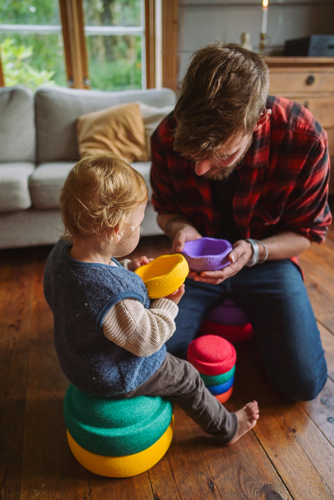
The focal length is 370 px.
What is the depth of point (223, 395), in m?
1.119
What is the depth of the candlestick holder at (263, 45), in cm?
248.4
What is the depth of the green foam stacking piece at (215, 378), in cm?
106.8
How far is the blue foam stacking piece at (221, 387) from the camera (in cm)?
109.0
